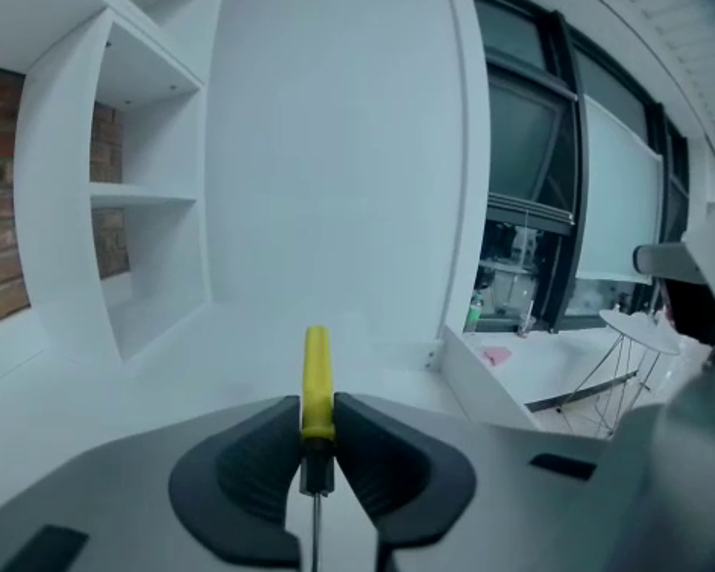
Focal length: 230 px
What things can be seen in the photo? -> A screwdriver with a yellow handle, dark gripper fingers, white shelves, a brick wall, dark-framed windows with a pale blind, a pink item and a small round table are in view.
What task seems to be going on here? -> A gripper is holding a screwdriver by its yellow handle, perhaps to move it or put it down.
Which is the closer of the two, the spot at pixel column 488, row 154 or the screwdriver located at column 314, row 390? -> The screwdriver located at column 314, row 390
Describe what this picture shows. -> A wide-angle view from a gripper shows its dark fingers holding a screwdriver with a yellow handle in front of white shelving, with windows and a small round table to the right.
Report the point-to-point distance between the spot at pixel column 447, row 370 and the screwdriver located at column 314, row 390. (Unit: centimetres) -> 46.2 centimetres
